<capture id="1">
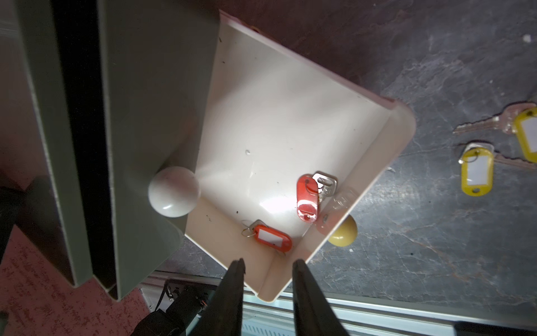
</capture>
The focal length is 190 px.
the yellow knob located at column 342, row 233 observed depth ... 177mm.
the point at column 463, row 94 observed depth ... 179mm.
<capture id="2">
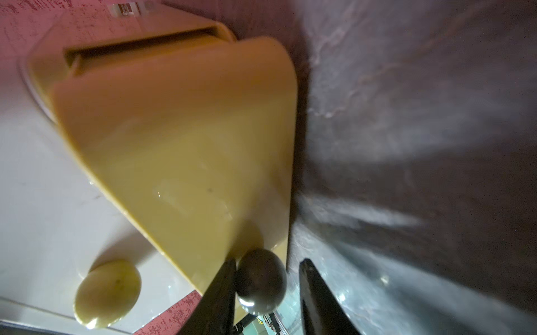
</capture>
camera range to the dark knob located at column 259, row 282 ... 86mm.
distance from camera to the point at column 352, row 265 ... 86mm.
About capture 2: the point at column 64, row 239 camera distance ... 84mm.
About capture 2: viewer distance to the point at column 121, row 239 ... 102mm.
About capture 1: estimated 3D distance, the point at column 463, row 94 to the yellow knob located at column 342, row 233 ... 168mm.
